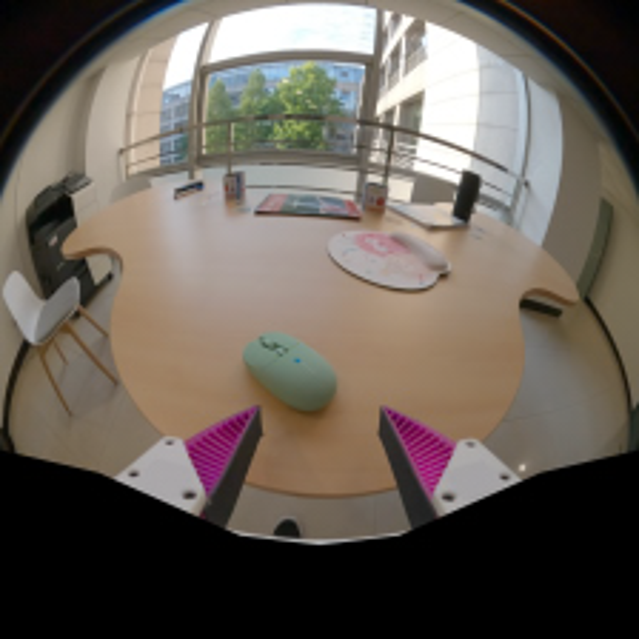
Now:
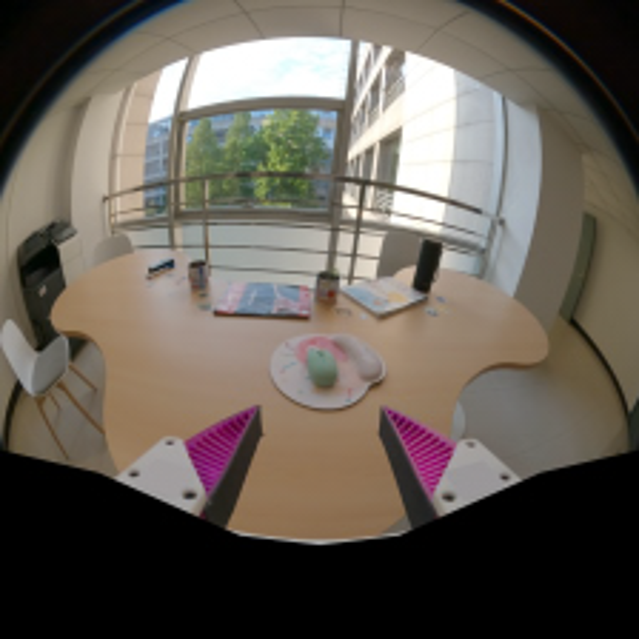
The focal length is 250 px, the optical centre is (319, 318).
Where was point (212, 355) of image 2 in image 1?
[258, 242]
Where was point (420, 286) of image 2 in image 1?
[461, 215]
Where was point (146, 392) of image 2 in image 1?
[176, 277]
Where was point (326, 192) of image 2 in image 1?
[354, 136]
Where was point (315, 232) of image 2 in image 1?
[342, 172]
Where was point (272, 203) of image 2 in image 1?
[296, 148]
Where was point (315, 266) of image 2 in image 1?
hidden
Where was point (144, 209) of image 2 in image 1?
[162, 157]
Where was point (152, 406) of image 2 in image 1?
[183, 288]
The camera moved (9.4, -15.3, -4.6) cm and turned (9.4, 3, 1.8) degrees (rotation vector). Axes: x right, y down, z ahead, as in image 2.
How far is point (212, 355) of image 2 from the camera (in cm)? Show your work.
In image 1: (258, 242)
Lens distortion: too large to triangulate
Depth ~ 53.1 cm
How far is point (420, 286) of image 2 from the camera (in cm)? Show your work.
In image 1: (461, 215)
Lens distortion: too large to triangulate
Depth ~ 92.7 cm
